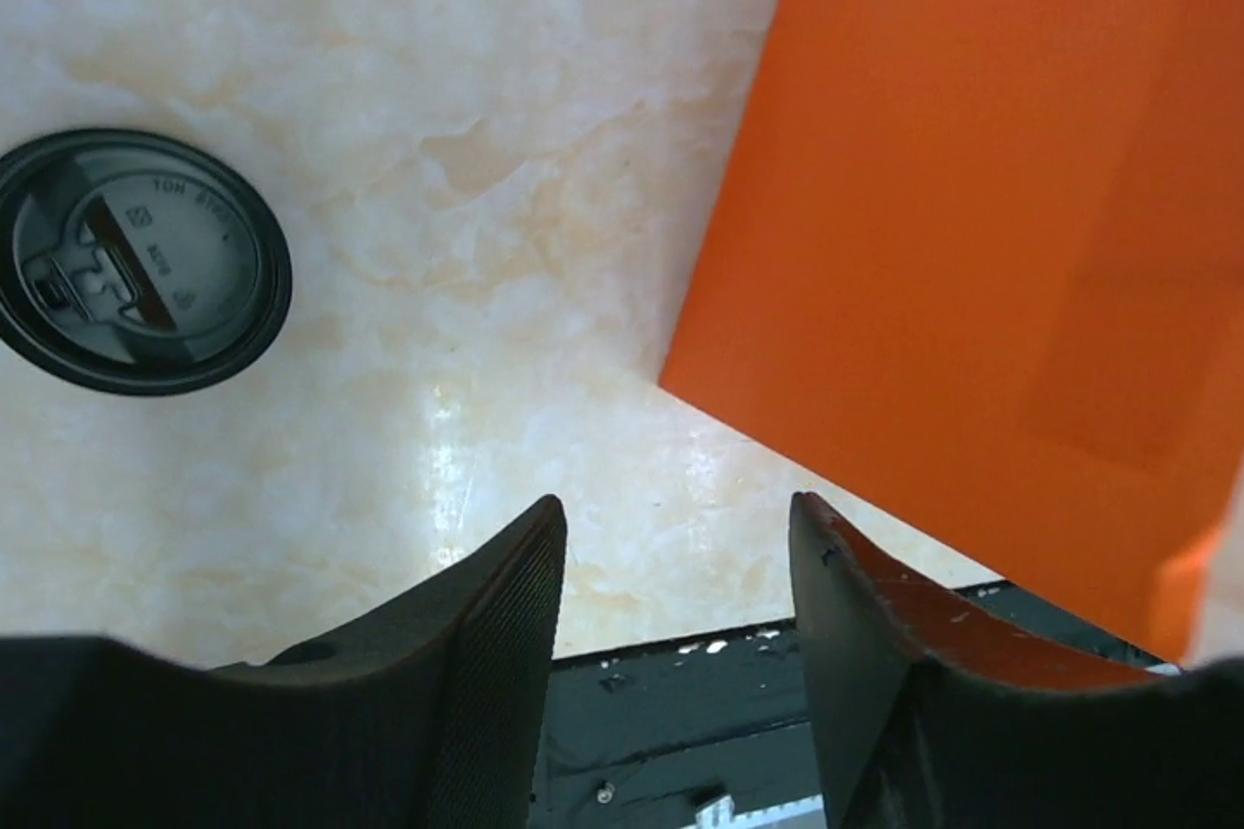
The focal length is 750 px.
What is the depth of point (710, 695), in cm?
41.8
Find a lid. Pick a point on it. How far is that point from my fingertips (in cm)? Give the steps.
Where the fingertips would meet: at (677, 512), depth ≈ 14.9 cm
Lid: at (123, 251), depth ≈ 25.8 cm
Ahead = object depth − fingertip depth = 25.8 − 14.9 = 10.9 cm
Right of the fingertips ≈ -19.4 cm
Down from the fingertips ≈ -7.6 cm
Distance = √(ahead² + right² + down²) = √(10.9² + (-19.4)² + (-7.6)²) = 23.5 cm
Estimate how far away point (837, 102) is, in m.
0.281
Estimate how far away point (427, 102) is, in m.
0.308
